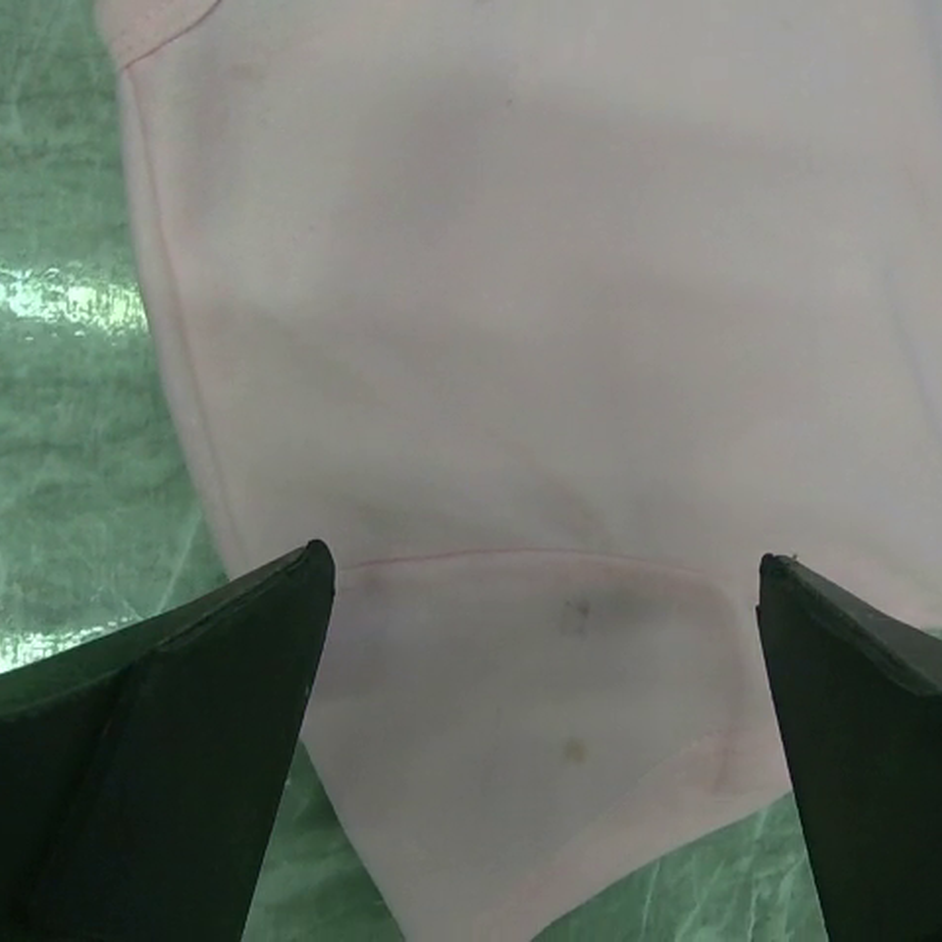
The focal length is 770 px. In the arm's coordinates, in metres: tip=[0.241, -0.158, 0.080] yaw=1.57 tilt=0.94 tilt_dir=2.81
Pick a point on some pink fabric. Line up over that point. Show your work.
Pink fabric: pixel (564, 309)
Spot straight below the gripper: (450, 536)
Gap right in the image: about 0.032 m
Gap up in the image: about 0.065 m
Image right, in the arm's axes = (cos(yaw), sin(yaw)) = (cos(1.57), sin(1.57)) = (0.001, 1.000)
Image up, in the arm's axes = (-sin(yaw), cos(yaw)) = (-1.000, 0.001)
Move = gap right * image right + gap up * image up = 0.032 * (0.001, 1.000) + 0.065 * (-1.000, 0.001) = (-0.065, 0.032) m
Target = tip + move = (0.241, -0.158) + (-0.065, 0.032) = (0.176, -0.126) m
Distance to move = sqrt((-0.065)^2 + 0.032^2) = 0.072 m
Lined up already (within 0.02 m)? 0.072 >= 0.02, so no
